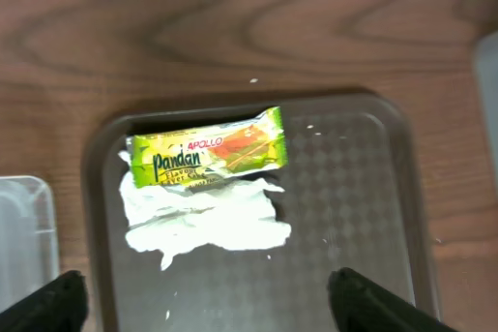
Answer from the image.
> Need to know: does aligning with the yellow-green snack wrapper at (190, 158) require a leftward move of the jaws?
Yes
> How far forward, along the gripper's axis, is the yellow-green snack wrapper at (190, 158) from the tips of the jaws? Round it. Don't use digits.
Eighteen centimetres
